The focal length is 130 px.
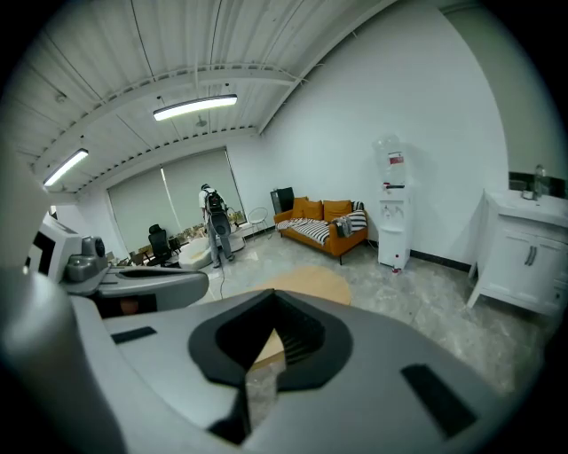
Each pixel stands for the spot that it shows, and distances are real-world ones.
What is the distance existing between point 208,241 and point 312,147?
2.758 metres

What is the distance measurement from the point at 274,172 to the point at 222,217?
1.853 meters

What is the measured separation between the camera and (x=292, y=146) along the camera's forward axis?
233.6 centimetres

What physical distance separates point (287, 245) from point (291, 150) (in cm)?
183.5

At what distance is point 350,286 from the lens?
1.129 m

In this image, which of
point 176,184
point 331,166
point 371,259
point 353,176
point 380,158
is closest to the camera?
point 380,158

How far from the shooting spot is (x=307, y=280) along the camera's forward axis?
0.795 meters

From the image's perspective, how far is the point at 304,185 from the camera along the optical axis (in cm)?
246.7

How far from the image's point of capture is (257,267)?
197.9cm

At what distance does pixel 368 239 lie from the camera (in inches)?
64.45

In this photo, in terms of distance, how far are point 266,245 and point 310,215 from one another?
1.072 m

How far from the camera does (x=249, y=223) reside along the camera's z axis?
321.9cm

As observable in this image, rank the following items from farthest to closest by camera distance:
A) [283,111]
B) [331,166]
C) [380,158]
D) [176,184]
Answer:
[176,184]
[283,111]
[331,166]
[380,158]

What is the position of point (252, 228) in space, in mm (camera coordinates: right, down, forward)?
(-634, 17, 3314)

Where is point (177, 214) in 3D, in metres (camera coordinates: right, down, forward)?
(-2.407, -0.324, 2.773)

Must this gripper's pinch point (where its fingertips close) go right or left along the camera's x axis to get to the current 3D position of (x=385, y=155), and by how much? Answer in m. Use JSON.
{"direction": "right", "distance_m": 0.954}

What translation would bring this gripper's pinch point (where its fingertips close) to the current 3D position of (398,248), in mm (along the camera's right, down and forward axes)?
(1157, 148, 913)

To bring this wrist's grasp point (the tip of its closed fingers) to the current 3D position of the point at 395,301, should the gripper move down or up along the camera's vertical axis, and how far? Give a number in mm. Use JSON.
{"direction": "down", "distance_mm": 537}

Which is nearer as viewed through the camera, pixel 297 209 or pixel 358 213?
pixel 358 213

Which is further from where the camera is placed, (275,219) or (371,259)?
(275,219)

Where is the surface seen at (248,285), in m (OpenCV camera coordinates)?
(-0.361, 0.729, 1.585)

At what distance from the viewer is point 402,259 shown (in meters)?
1.001

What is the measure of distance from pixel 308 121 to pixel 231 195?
7.819 feet

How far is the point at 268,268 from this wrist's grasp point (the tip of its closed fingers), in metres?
1.858

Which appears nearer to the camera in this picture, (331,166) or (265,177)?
(331,166)

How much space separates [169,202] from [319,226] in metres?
3.310

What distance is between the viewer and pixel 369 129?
1.101 metres
